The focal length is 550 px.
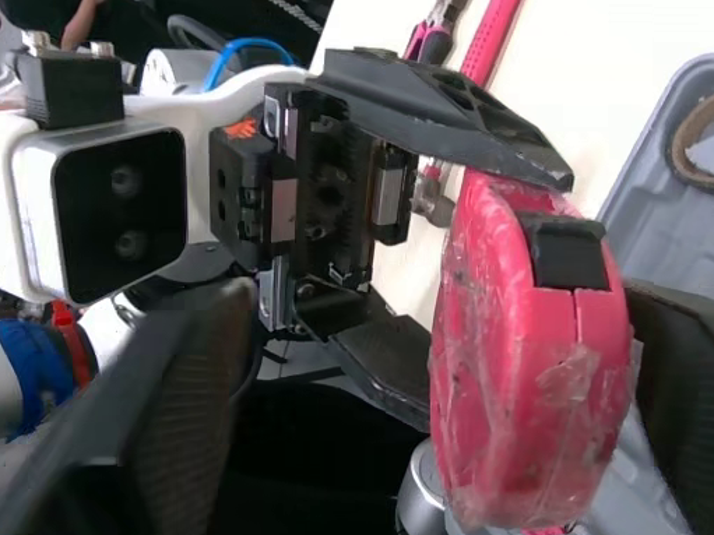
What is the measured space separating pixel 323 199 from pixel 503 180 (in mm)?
73

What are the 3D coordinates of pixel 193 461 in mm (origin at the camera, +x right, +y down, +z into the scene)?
(-22, 27, 77)

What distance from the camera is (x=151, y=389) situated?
67 millimetres

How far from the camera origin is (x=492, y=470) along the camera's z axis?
81mm

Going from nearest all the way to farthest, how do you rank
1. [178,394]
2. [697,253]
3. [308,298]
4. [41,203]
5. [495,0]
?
1. [178,394]
2. [41,203]
3. [308,298]
4. [697,253]
5. [495,0]

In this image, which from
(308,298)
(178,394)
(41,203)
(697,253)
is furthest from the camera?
(697,253)

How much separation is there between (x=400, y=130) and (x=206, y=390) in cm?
6.6

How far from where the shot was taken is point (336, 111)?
0.136 meters

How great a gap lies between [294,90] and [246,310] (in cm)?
6.4

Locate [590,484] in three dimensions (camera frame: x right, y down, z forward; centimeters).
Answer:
(3.5, 3.2, 8.1)

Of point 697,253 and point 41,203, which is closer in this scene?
point 41,203

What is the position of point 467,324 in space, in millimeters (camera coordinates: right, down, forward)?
(19, 10, 95)

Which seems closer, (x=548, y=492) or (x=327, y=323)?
(x=548, y=492)

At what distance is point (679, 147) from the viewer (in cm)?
21.5

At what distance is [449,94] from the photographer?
0.109 meters

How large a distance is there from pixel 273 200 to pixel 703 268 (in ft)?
0.548

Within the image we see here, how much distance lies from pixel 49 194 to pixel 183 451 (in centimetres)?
8.0

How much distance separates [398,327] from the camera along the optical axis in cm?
17.8

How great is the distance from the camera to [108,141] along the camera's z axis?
13.2 centimetres

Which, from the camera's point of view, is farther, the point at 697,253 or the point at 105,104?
the point at 697,253

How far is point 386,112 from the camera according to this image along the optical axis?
0.388ft

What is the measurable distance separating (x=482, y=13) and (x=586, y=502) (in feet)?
1.274

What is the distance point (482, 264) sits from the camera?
0.088 m
